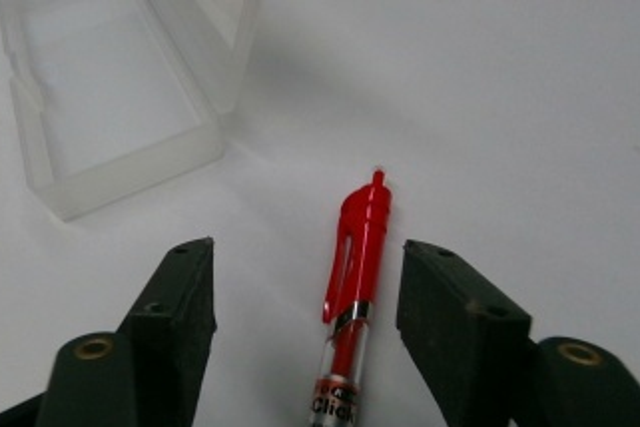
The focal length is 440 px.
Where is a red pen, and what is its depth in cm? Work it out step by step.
Pixel: (351, 330)
Edges: (323, 321), (366, 329)
Apparent size = √((366 − 323)² + (329 − 321)²) = 44 px
Real size ≈ 1.3 cm
Distance from the camera = focal length × real size / apparent size = 440 × 1.3 / 44 = 13.0 cm
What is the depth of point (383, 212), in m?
0.142
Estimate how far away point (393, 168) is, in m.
0.163
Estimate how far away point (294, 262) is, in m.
0.146
